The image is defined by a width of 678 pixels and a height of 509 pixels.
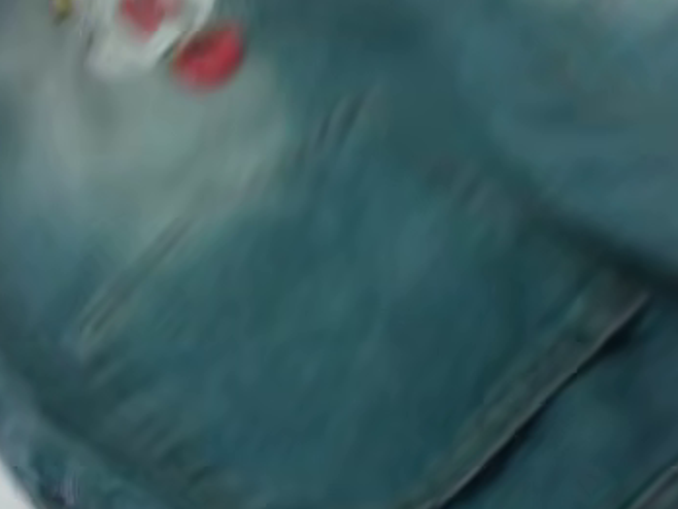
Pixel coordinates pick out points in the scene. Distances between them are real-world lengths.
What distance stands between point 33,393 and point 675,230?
0.571ft

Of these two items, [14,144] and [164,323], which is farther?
[14,144]

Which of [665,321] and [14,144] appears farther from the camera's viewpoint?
[14,144]

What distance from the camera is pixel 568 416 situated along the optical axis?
0.283 m

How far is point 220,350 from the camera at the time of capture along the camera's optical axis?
12.52 inches

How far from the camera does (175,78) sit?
0.394 m

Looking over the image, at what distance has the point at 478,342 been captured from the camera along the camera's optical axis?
0.988ft

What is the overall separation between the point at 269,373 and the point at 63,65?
16.0 centimetres

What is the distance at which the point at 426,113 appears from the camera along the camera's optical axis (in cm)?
35.2

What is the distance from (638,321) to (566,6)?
12.1 centimetres

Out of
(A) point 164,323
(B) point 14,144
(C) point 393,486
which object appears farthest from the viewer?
(B) point 14,144

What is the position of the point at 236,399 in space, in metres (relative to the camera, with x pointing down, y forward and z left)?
(0.038, 0.307, 0.027)

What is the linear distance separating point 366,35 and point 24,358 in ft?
0.476

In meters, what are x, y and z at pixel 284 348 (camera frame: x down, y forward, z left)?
(0.025, 0.314, 0.015)

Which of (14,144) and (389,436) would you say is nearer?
(389,436)

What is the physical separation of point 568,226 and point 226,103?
125mm

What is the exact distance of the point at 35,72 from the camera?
41.1 cm

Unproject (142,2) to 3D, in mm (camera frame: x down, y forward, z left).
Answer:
(-89, 423, 69)

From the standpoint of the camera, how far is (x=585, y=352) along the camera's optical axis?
29.2 cm

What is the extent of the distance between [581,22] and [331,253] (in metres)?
0.109

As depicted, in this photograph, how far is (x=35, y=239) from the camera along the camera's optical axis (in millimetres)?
360

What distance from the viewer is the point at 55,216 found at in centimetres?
36.6

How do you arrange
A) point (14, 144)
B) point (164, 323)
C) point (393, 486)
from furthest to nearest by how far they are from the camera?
1. point (14, 144)
2. point (164, 323)
3. point (393, 486)
